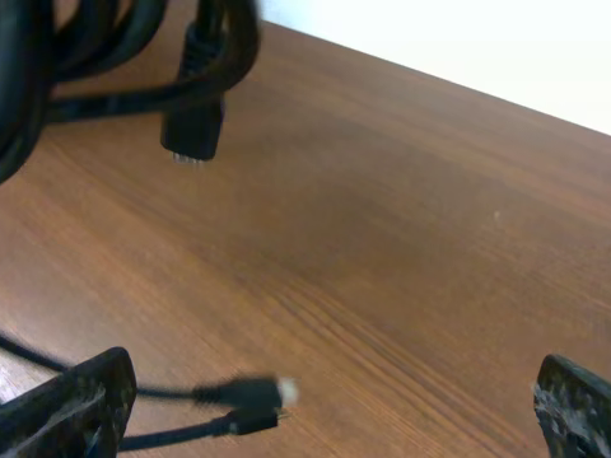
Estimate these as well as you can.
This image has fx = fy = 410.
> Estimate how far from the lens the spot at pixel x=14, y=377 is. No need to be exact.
42 cm
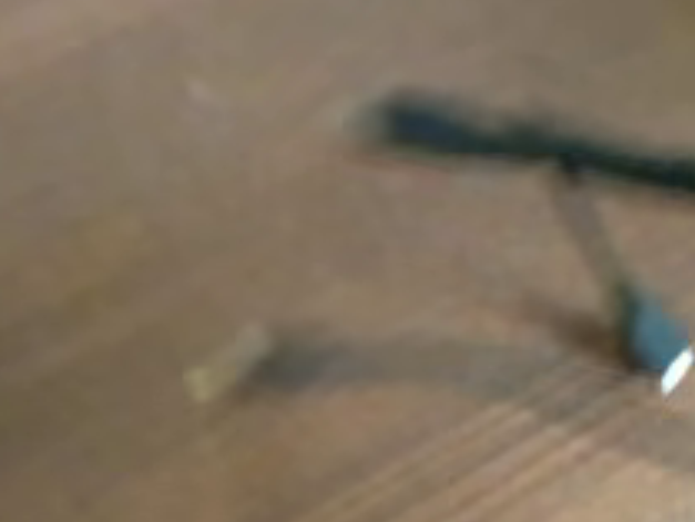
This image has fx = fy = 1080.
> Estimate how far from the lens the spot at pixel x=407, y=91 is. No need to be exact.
49 cm
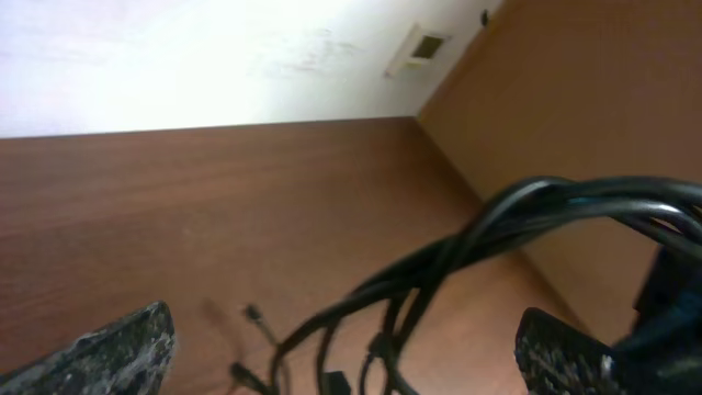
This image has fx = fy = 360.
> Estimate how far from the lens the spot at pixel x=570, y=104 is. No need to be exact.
76 cm
